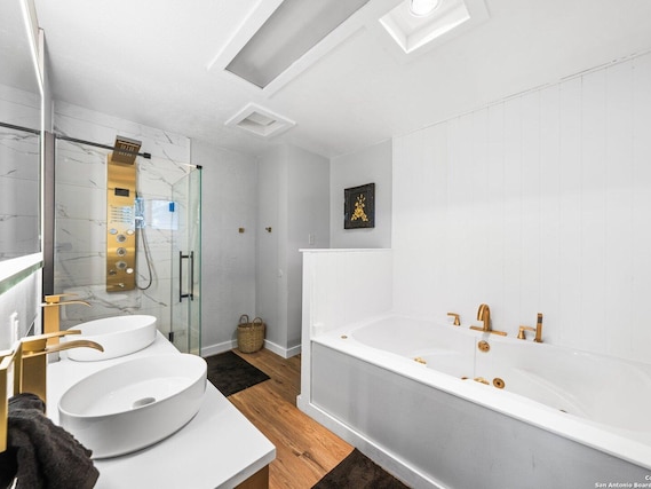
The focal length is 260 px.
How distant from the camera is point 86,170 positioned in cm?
159

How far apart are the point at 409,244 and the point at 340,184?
46.8 inches

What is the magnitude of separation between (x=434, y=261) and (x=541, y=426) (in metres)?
1.50

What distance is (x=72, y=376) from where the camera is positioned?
3.32 ft

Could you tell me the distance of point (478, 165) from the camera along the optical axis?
85.9 inches

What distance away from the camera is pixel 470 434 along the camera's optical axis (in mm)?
1258

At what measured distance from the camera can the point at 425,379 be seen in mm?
1421

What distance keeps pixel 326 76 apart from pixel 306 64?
18cm

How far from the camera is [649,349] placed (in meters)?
1.53

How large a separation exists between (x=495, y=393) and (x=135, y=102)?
3102 millimetres

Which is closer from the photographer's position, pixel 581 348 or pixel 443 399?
pixel 443 399

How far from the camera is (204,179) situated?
2.92 metres

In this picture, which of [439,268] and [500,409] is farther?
[439,268]

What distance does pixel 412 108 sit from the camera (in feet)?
7.10

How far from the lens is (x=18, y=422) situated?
0.37m

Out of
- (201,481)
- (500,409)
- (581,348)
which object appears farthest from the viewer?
(581,348)

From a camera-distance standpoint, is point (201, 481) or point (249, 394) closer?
point (201, 481)

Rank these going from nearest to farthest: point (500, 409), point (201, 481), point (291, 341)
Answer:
point (201, 481) < point (500, 409) < point (291, 341)

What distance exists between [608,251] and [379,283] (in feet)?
5.25

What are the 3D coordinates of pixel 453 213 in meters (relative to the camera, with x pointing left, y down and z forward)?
(-1.14, -0.28, 2.32)

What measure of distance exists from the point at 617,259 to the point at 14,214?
2.77 m

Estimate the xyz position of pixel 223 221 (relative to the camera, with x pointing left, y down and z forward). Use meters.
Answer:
(1.19, -0.27, 3.09)

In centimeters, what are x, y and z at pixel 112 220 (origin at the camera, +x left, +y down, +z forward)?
(135, -15, 169)
